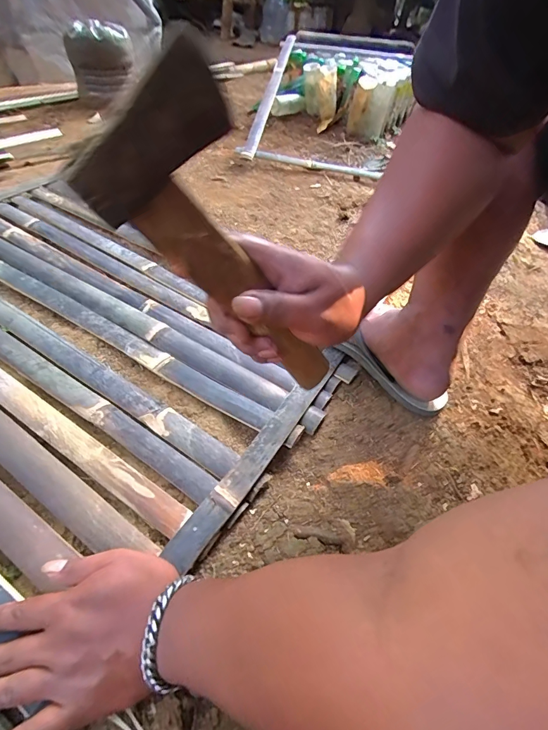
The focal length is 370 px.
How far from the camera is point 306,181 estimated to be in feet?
3.500

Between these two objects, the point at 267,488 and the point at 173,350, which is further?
the point at 173,350

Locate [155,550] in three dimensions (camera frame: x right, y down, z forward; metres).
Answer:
(-0.117, 0.184, 0.362)

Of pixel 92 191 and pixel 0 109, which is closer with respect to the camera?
pixel 92 191

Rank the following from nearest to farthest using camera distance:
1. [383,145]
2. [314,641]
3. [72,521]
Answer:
[314,641]
[72,521]
[383,145]

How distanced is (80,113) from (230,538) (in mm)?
1691

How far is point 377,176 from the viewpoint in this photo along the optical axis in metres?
1.146

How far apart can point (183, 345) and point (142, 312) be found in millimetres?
102

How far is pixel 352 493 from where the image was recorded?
43.8 centimetres

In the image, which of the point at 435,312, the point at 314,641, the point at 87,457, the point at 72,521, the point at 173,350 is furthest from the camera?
the point at 173,350

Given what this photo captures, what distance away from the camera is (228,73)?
2.131m

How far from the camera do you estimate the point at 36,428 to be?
1.463 feet

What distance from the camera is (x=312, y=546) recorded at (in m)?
0.388

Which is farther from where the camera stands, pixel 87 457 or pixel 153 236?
pixel 87 457

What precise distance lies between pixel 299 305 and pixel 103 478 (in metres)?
0.310

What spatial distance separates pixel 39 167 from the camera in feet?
3.476

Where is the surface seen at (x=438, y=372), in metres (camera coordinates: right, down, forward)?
(0.217, 0.010, 0.484)

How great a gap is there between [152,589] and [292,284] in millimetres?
259

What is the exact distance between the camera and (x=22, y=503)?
1.267 feet

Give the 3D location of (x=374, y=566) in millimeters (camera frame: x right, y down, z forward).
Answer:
(47, 94, 172)

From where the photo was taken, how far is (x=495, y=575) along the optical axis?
11.6cm

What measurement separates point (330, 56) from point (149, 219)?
1733mm

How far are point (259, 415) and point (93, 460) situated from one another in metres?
0.202
